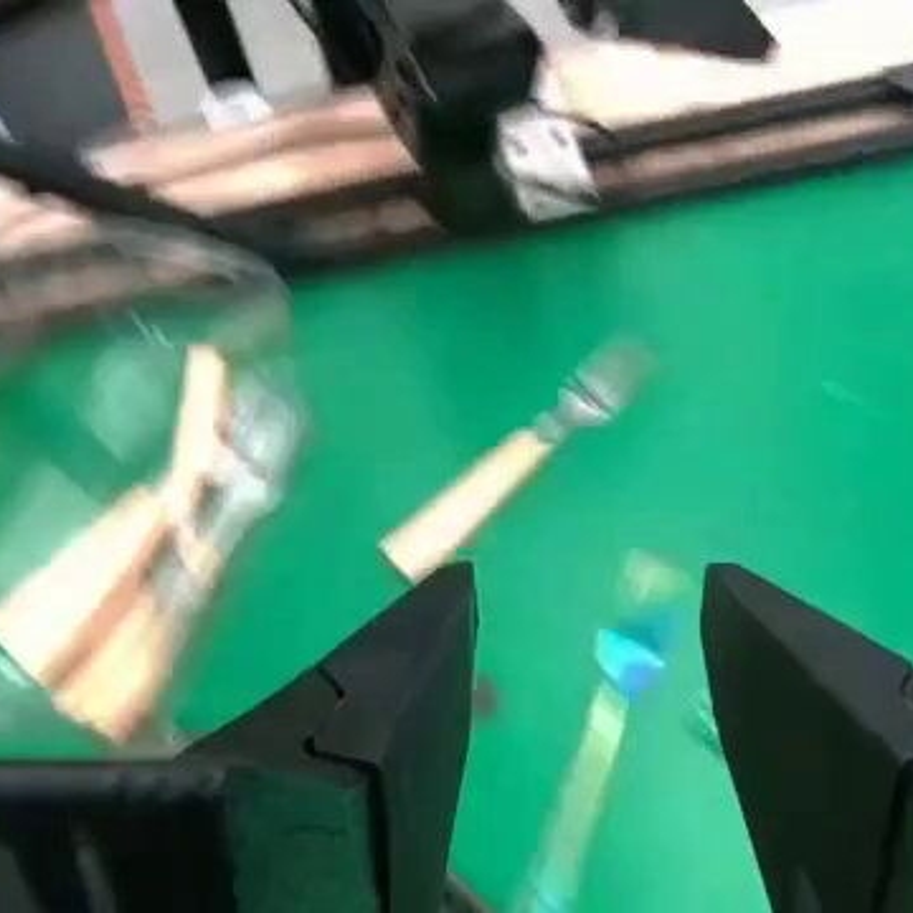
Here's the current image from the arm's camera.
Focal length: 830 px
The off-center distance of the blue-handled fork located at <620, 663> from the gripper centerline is 5 centimeters right.
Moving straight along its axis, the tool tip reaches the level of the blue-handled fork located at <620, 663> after 28 centimeters.
